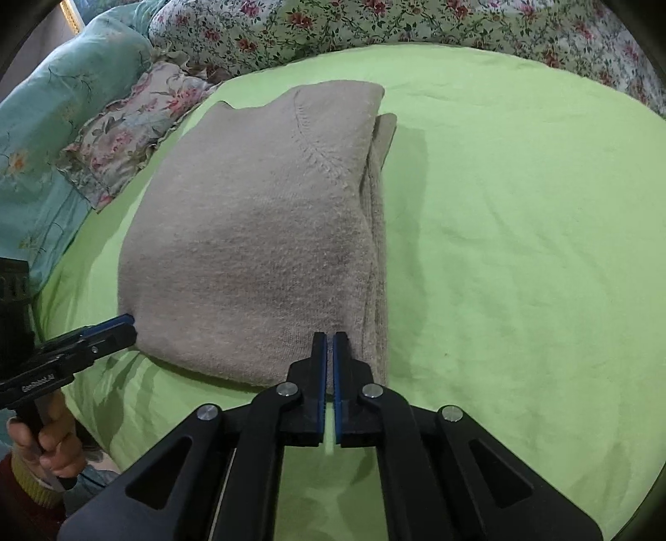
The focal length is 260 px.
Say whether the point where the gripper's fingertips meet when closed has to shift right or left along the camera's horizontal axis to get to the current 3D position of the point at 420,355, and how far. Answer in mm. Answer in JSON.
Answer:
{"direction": "right", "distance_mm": 44}

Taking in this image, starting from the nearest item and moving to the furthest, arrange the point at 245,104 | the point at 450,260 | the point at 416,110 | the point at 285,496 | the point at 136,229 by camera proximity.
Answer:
the point at 285,496
the point at 450,260
the point at 136,229
the point at 416,110
the point at 245,104

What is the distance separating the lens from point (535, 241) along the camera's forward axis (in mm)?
128

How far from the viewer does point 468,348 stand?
0.378ft

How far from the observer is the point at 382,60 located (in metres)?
0.288

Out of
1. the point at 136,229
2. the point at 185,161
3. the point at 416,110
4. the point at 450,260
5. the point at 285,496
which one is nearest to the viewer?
the point at 285,496

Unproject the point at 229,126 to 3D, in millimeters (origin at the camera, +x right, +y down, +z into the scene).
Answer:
(-101, -150, 210)

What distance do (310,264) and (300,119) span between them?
0.447 ft

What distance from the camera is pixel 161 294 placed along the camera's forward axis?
0.477 ft

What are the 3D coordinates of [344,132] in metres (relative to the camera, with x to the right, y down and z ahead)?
(0.008, -0.098, 0.155)

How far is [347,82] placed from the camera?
20.2cm

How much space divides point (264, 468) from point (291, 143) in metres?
0.178

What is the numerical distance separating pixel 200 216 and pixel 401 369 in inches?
5.85

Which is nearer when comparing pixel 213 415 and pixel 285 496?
pixel 213 415

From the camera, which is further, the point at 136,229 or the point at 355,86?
the point at 355,86

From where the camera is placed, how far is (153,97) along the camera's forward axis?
0.375 meters

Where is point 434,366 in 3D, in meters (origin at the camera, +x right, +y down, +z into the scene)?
(0.051, 0.045, 0.116)

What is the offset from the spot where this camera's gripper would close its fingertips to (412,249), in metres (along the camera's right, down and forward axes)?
(0.048, -0.054, 0.024)

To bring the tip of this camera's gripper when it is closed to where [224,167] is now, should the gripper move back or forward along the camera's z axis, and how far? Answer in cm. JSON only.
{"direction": "forward", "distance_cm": 3.4}

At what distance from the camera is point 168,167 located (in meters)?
0.189

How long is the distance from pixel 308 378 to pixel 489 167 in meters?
0.201

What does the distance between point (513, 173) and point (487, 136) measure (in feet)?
0.174

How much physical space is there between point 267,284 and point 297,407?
2.66 inches

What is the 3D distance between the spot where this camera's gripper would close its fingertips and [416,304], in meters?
0.050

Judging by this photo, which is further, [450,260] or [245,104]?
[245,104]

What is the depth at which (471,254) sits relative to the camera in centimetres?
14.0

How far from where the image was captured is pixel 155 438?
0.422 ft
